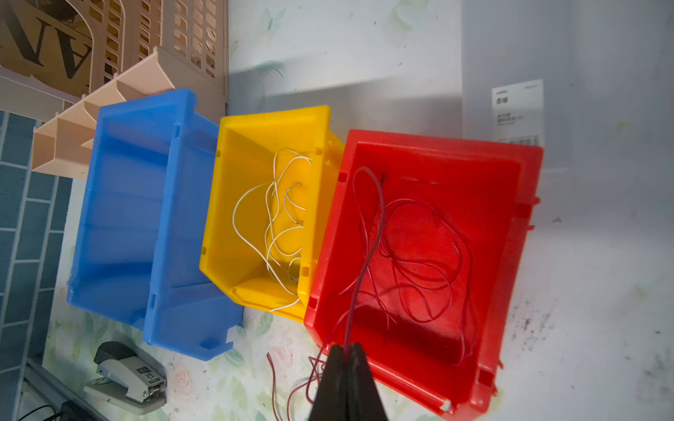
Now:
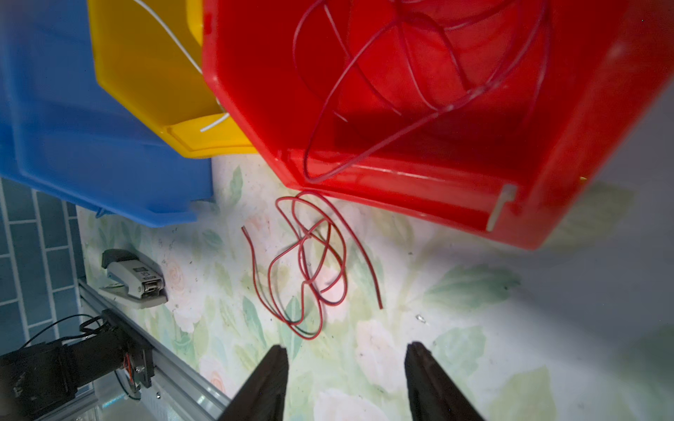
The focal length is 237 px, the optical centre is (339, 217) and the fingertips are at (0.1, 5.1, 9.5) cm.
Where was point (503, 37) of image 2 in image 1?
[445, 295]
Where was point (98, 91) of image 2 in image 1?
[194, 270]
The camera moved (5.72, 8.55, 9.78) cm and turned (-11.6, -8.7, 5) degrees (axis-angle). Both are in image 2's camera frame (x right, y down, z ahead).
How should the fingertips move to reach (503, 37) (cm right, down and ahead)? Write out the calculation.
Same point in image 1: (445, 295)
Lens distortion: small, but non-square pixels can throw off triangulation
Depth by eye: about 10.1 cm
Right of the camera: about 7.0 cm
Down from the camera: about -7.2 cm
Offset = (right, down, depth) - fingertips = (7.0, -7.2, 10.1) - (0.1, 5.1, 9.5) = (6.9, -12.3, 0.6) cm
Between the fingers? no
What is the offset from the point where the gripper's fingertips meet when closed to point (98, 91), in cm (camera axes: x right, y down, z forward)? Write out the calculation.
Same point in image 1: (194, 270)
Lens distortion: small
With the camera's turn undone = (194, 270) rotated by (11.6, 8.7, -5) degrees = (245, 229)
Shift in x = 245 - 98 = 147 px
Pixels from centre = 245 - 339 = -94 px
Depth = (focal length * move right - pixels from centre * move ahead) / shift = (237 * 5.72 - (-94) * 9.78) / 147 = (1355.64 - (-919.32)) / 147 = 2274.96 / 147 = 15.5 cm
Right of the camera: about -15.9 cm
Down from the camera: about -7.8 cm
Offset = (right, down, depth) - fingertips = (-15.9, -7.8, 15.5) - (0.1, 5.1, 9.5) = (-16.0, -12.9, 6.0) cm
Between the fingers? no
